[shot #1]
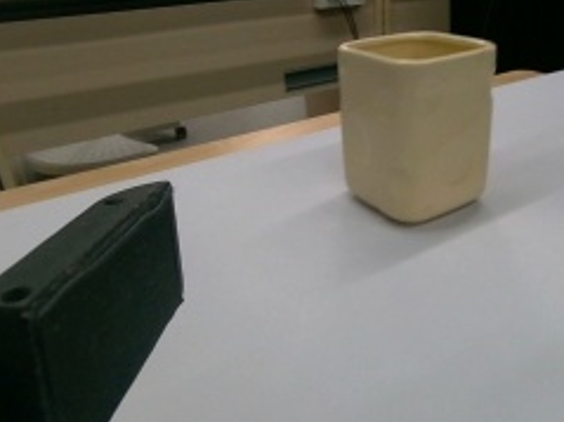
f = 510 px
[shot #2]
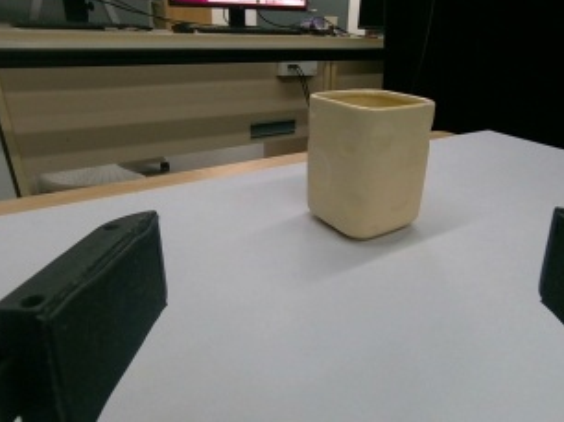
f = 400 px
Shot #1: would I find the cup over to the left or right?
Right.
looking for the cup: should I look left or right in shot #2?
Right.
